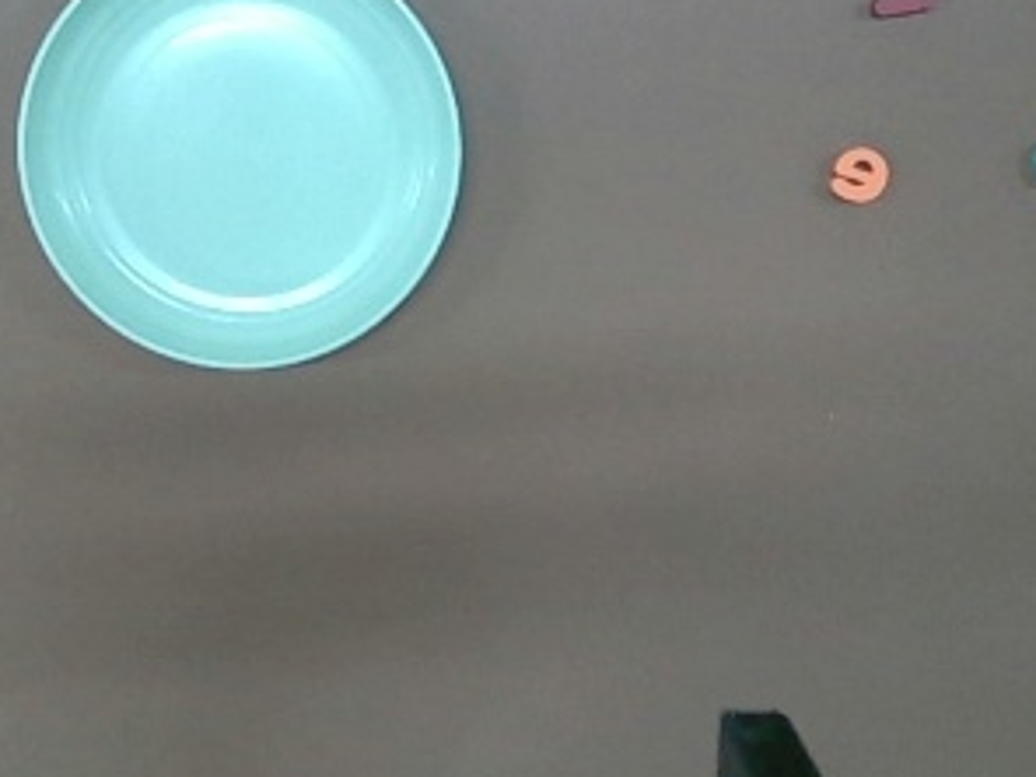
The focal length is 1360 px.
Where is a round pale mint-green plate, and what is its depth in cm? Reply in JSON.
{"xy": [236, 134], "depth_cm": 62.2}
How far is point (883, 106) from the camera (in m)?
0.633
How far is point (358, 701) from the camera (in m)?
0.668
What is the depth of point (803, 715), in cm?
67.4
